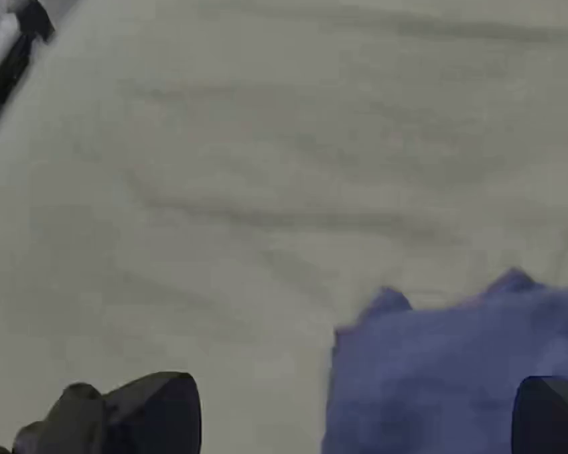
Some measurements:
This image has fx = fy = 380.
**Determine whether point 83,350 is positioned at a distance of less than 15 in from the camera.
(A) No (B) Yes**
(B) Yes

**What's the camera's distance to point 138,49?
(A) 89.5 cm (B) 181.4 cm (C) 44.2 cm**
(C) 44.2 cm

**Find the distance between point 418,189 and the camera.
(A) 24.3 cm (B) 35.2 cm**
(A) 24.3 cm

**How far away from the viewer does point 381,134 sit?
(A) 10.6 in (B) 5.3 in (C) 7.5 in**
(A) 10.6 in

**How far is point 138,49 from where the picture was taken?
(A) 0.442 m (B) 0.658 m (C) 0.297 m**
(A) 0.442 m

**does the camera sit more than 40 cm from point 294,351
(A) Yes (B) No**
(B) No

